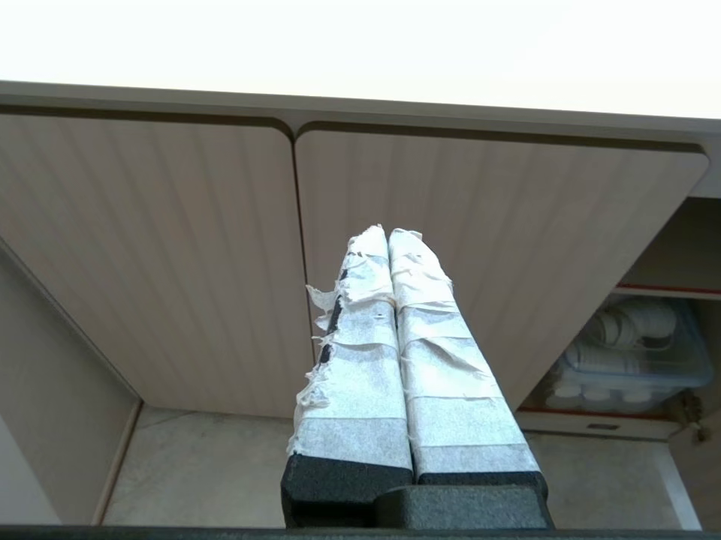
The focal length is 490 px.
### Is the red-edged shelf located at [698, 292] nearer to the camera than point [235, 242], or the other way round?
Point [235, 242] is nearer the lens.

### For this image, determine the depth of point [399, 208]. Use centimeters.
Roughly 57.7 centimeters.

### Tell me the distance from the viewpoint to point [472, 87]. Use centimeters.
I'd estimate 47.5 centimeters.

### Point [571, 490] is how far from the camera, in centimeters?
Depth: 118.0 centimeters.

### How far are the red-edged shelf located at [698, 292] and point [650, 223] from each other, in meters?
Roughly 0.417 meters.

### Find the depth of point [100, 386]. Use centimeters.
About 107.2 centimeters from the camera.

